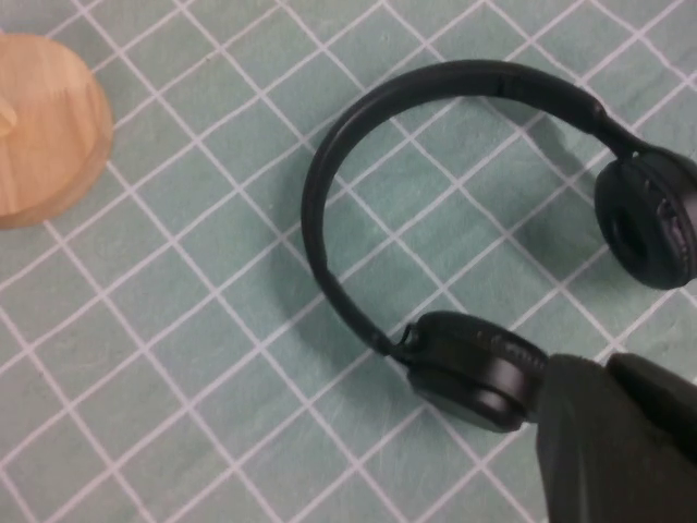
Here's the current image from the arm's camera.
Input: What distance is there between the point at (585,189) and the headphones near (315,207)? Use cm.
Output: approx. 14.5 centimetres
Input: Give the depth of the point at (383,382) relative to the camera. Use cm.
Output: approx. 33.3 centimetres
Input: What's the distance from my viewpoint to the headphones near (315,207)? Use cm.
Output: approx. 34.0 centimetres
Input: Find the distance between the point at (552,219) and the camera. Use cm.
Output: approx. 35.2 centimetres
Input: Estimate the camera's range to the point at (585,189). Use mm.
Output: approx. 355 millimetres
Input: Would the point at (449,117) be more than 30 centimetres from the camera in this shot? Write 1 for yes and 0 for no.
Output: 1
